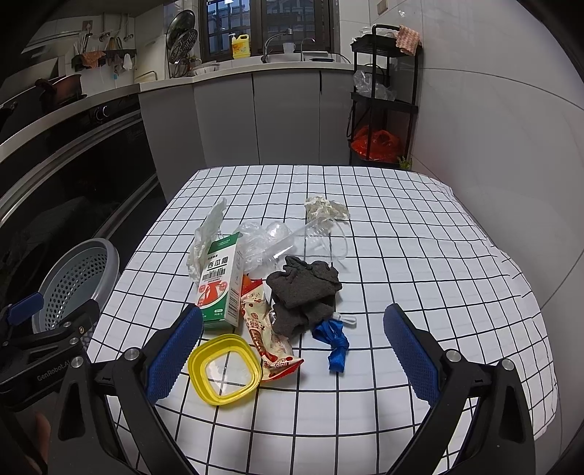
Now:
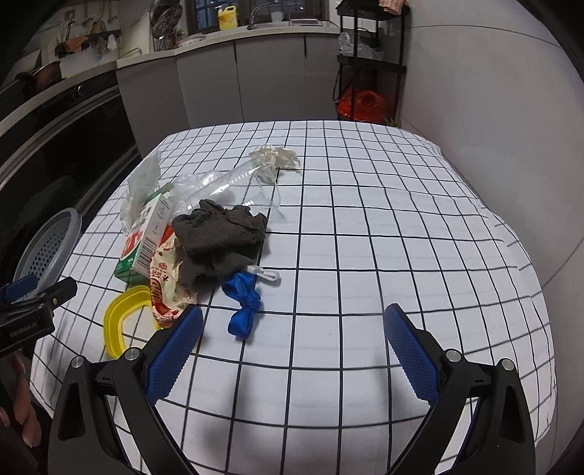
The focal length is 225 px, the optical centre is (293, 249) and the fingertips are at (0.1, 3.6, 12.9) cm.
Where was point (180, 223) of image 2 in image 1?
[277, 279]
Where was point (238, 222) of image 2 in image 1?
[325, 277]
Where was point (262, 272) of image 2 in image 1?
[341, 317]
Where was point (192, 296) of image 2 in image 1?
[282, 341]
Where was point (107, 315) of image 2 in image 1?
[190, 363]
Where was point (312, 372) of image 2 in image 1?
[390, 389]
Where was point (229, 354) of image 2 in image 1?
[327, 386]
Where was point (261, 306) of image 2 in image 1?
[349, 345]
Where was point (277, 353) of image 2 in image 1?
[364, 379]
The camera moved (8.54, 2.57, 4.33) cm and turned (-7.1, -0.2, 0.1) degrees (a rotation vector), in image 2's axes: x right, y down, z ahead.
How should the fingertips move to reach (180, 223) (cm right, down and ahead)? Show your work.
Same point in image 1: (277, 279)
Lens distortion: too large to triangulate
Estimated depth: about 18.1 cm
Right of the camera: about -10.0 cm
Down from the camera: about -2.3 cm
From the fingertips = (right, down, depth) - fingertips = (-10.0, -2.3, 18.1) - (0.1, 3.6, 12.9) = (-10.1, -5.9, 5.2) cm
Between the fingers? no
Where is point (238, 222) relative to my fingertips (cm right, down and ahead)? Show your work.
Same point in image 1: (325, 277)
Lens distortion: small
Corrected for the turn = (325, 277) rotated by (7.1, 0.2, -0.1) degrees = (326, 249)
Disparity in x = 326 - 238 = 88 px
Pixels from centre = 326 - 293 = 33 px
Depth = (focal length * move right - pixels from centre * move ahead) / disparity = (225 * 8.54 - 33 * 4.33) / 88 = (1921.5 - 142.89) / 88 = 1778.61 / 88 = 20.2 cm
Right of the camera = (x - centre x) * depth / focal length = (238 - 293) * 20.2 / 225 = -4.9 cm
Down from the camera = (y - centre y) * depth / focal length = (222 - 249) * 20.2 / 225 = -2.4 cm
From the fingertips = (right, down, depth) - fingertips = (-4.9, -2.4, 20.2) - (0.1, 3.6, 12.9) = (-5.0, -6.0, 7.3) cm
Between the fingers? no
